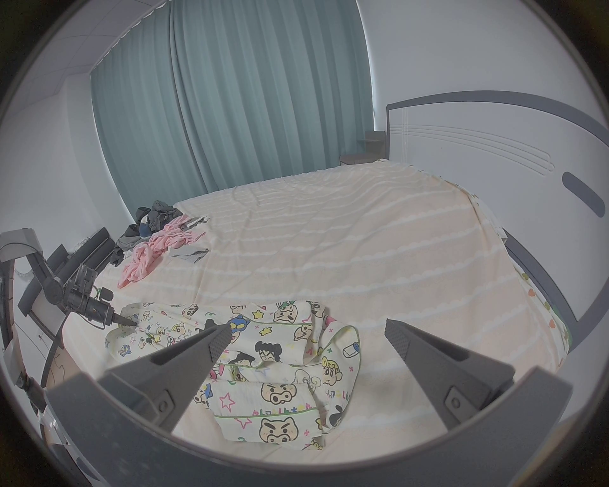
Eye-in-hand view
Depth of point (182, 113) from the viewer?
1.078 metres
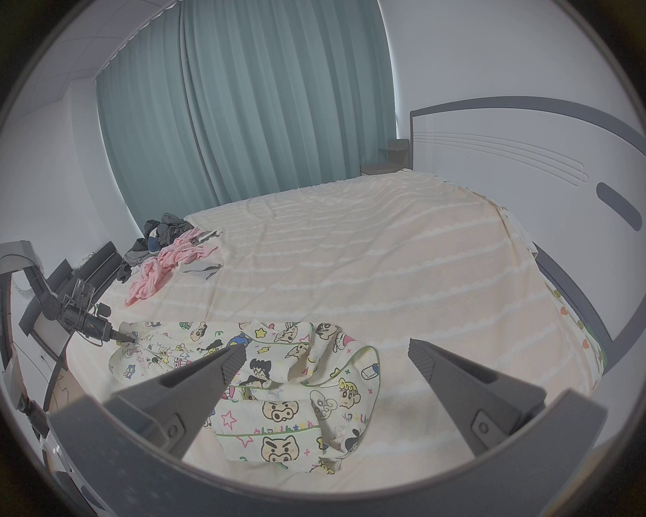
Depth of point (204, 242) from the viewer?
0.733 metres
